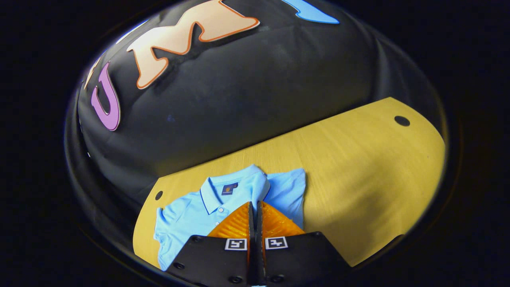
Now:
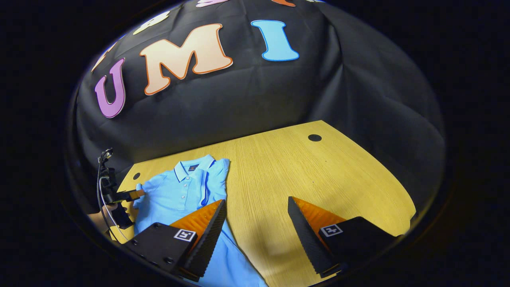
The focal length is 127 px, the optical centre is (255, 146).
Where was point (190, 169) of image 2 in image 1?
[225, 191]
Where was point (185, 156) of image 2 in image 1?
[217, 167]
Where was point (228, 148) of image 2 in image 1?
[284, 149]
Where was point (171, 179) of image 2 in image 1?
[197, 208]
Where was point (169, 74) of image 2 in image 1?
[166, 54]
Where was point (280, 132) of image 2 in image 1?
[355, 116]
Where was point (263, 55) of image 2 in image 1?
[298, 15]
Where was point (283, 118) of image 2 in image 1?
[352, 95]
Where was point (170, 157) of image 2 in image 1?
[197, 169]
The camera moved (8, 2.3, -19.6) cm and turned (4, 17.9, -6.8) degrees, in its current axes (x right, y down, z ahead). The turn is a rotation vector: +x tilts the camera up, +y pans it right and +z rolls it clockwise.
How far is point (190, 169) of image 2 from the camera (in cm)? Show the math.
Same point in image 1: (225, 191)
Lens distortion: too large to triangulate
Depth ≈ 41.7 cm
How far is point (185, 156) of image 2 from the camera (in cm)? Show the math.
Same point in image 1: (217, 167)
Lens distortion: too large to triangulate
Depth ≈ 49.4 cm
